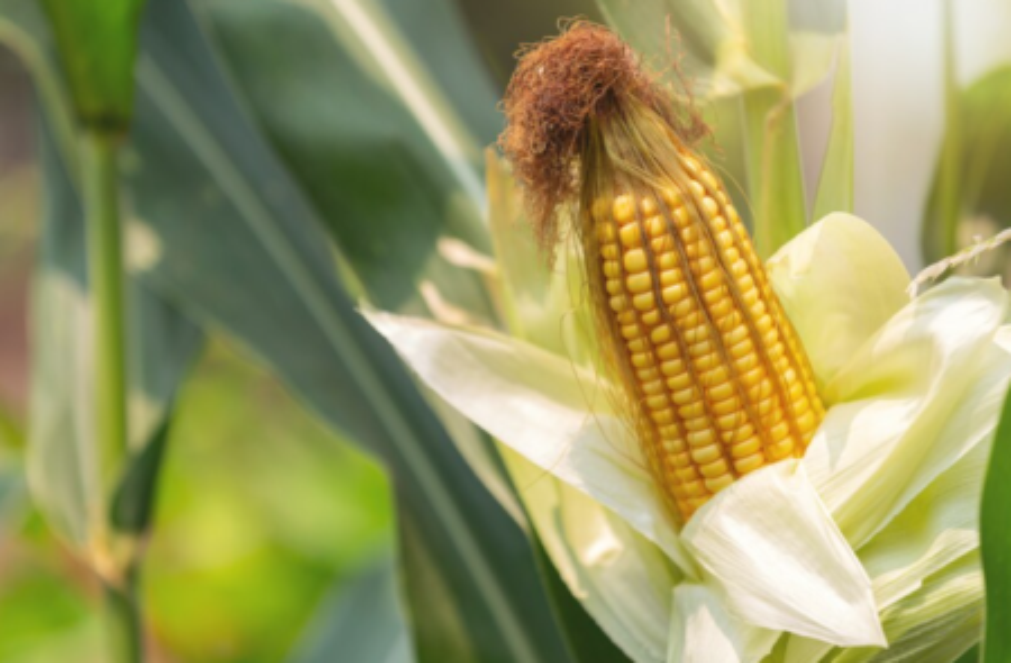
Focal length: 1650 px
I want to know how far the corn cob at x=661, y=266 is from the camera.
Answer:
53.1 centimetres
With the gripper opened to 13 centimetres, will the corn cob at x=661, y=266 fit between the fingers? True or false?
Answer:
True
